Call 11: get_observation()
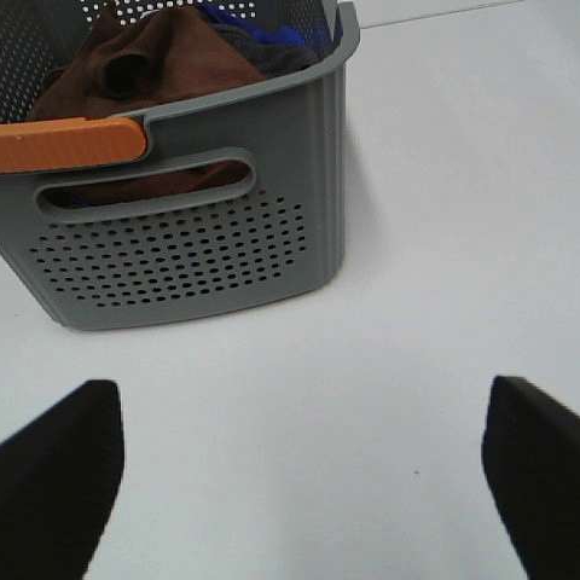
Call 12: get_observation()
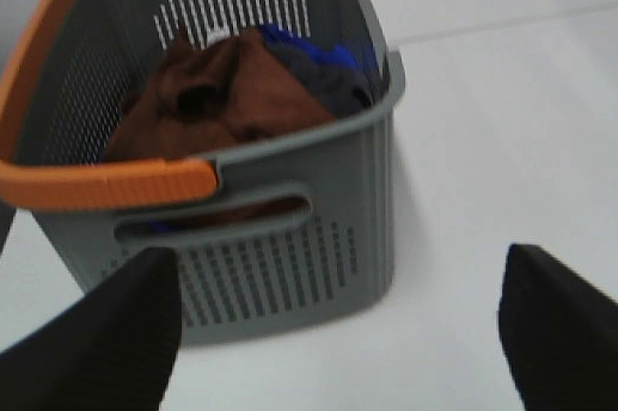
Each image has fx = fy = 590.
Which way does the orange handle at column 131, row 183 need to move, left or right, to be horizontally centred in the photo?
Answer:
right
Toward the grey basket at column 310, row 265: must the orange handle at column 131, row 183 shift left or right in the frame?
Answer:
right
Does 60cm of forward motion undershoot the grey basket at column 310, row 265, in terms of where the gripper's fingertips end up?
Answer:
No
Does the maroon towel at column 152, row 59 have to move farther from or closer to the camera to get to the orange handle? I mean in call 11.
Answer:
closer
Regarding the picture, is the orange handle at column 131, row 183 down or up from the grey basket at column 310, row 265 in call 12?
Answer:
up
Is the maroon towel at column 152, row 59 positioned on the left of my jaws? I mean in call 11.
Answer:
Yes
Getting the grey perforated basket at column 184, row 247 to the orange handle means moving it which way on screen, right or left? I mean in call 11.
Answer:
left
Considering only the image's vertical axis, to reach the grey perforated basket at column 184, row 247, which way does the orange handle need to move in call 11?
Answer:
down
